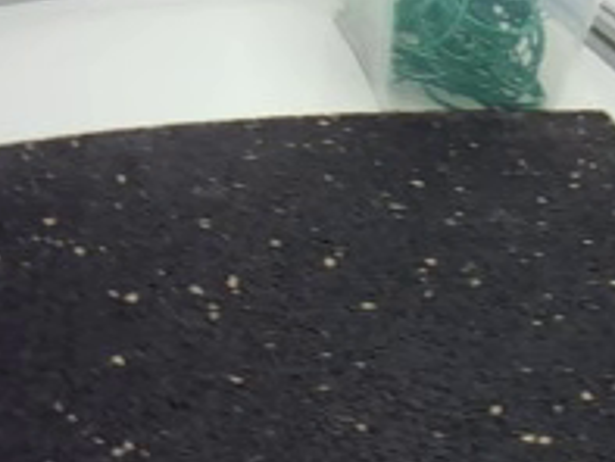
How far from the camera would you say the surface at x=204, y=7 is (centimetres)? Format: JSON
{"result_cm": 69.2}

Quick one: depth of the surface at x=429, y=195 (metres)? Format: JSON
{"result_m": 0.410}

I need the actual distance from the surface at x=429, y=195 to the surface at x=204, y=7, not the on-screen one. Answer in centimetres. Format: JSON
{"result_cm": 39.1}

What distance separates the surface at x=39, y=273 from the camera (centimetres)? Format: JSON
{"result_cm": 34.8}

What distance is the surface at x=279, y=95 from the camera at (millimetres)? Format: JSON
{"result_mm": 535}

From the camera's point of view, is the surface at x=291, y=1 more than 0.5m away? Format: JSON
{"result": true}

